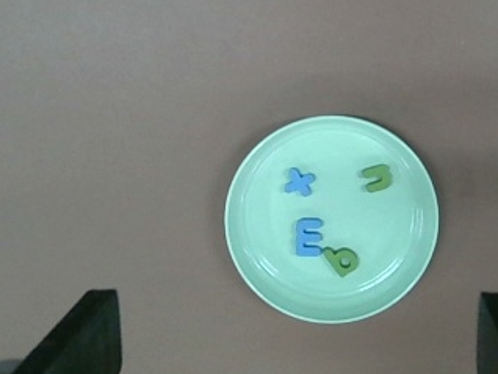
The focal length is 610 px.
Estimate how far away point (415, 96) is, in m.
0.586
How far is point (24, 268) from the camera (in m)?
0.593
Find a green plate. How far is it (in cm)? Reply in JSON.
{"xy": [334, 212], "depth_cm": 58.9}
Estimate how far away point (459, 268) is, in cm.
60.3
